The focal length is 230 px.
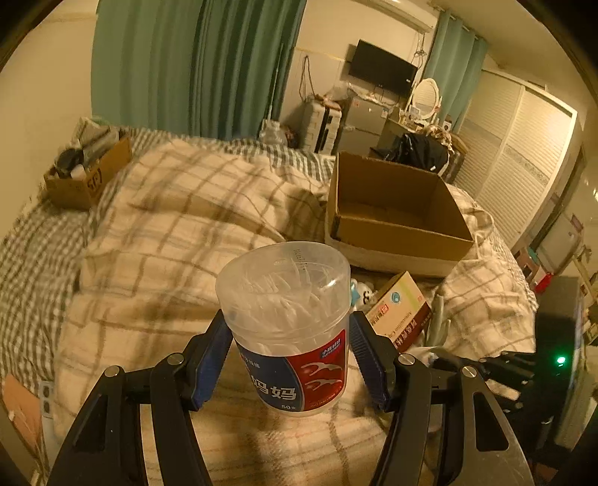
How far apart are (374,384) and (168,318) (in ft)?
0.51

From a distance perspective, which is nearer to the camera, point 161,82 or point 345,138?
point 161,82

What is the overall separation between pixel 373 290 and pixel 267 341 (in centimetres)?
26.3

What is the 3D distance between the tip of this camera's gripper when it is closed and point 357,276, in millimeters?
222

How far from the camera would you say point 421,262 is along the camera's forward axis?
11.53 inches

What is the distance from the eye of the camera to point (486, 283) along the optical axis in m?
0.28

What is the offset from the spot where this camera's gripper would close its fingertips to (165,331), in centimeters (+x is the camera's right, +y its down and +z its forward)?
(-9.7, 2.4, 2.2)

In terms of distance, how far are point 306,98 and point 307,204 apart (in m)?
2.10

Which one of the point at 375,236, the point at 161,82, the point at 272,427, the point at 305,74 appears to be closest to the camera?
the point at 272,427

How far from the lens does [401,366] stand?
0.224 feet

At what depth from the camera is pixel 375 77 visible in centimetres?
169.1

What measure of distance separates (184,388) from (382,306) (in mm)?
223

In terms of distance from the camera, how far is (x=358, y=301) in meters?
0.27

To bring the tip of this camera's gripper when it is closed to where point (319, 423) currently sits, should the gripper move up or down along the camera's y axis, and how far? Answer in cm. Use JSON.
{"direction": "down", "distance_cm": 8.1}

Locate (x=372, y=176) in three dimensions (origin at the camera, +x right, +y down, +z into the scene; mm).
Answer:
(156, -150, 397)

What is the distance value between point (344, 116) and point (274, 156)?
1.70 m

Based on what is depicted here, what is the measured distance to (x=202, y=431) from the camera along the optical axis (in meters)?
0.10

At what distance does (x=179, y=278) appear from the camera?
7.25 inches

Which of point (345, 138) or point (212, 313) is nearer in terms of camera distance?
point (212, 313)

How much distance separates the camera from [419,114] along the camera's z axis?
6.164 ft

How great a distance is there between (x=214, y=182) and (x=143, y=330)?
0.24m

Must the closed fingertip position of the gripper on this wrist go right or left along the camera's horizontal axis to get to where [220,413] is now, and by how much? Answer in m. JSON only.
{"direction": "left", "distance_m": 0.042}

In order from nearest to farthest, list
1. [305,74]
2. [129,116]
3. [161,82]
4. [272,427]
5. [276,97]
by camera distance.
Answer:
[272,427] → [129,116] → [161,82] → [305,74] → [276,97]

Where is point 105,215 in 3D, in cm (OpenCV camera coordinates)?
(-26.2, -5.8, 24.6)

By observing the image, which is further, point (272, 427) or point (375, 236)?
point (375, 236)

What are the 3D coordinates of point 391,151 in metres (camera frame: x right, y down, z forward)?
(0.713, -0.739, 1.400)

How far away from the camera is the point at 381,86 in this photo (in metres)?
1.77
